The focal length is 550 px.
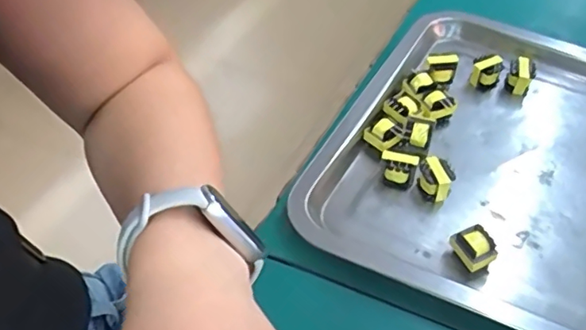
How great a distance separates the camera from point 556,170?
1.201 ft

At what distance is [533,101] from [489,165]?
0.098m

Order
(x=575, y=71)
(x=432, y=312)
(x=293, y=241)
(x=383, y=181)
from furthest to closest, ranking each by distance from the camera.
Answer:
(x=575, y=71)
(x=383, y=181)
(x=293, y=241)
(x=432, y=312)

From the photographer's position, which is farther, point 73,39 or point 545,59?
point 545,59

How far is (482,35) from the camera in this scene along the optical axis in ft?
1.514

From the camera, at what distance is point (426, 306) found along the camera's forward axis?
294 mm

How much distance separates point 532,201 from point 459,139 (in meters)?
0.076

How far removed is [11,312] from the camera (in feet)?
1.111

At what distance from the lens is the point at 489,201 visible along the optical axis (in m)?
0.351

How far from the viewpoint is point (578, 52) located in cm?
44.1

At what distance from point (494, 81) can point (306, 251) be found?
0.222m

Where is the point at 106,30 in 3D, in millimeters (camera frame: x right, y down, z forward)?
(-101, -73, 324)

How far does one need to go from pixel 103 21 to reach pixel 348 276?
0.195 meters

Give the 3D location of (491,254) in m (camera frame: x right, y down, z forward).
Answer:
(0.118, 0.053, 0.310)

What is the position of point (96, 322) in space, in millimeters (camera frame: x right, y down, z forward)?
(-142, 116, 411)

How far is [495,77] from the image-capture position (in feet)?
1.391

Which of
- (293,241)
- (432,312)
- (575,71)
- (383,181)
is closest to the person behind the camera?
(432,312)

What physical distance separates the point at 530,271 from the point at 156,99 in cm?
24.9

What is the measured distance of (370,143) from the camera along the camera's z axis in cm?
38.6

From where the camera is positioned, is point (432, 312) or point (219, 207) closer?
point (219, 207)

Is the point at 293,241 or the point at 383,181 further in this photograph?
the point at 383,181

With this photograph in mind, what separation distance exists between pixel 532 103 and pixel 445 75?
0.078m

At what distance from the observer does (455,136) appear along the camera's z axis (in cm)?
40.5
